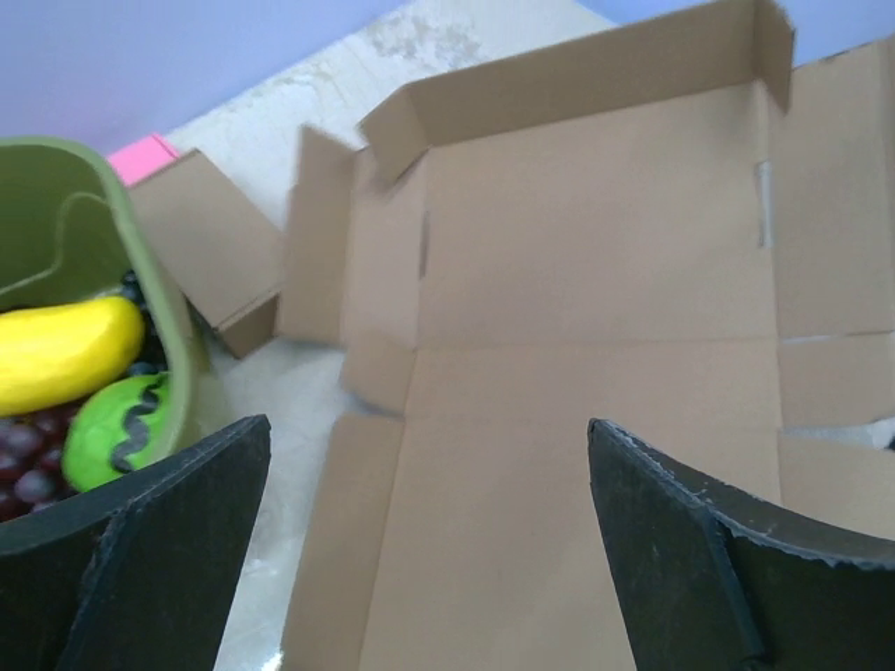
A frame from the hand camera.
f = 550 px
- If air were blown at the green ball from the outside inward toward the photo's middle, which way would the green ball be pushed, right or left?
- Right.
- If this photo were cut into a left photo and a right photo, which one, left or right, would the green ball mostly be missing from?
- Right.
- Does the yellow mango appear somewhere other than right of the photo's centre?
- Yes.
